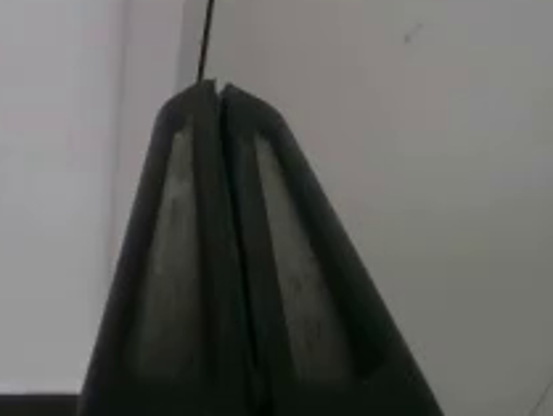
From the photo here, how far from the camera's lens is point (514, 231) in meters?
0.405

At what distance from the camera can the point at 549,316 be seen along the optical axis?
450mm

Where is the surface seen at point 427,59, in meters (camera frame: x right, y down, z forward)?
(0.054, -0.055, 0.327)

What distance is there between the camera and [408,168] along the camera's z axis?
363mm

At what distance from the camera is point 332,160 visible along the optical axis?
349mm

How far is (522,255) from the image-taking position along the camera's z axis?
0.417 m

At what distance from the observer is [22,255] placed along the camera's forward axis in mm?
667

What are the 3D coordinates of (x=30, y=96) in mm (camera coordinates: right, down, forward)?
(-171, -76, 572)

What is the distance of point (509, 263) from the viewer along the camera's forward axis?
1.371 feet

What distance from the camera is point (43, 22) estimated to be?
53.9 cm

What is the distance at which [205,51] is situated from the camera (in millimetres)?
300
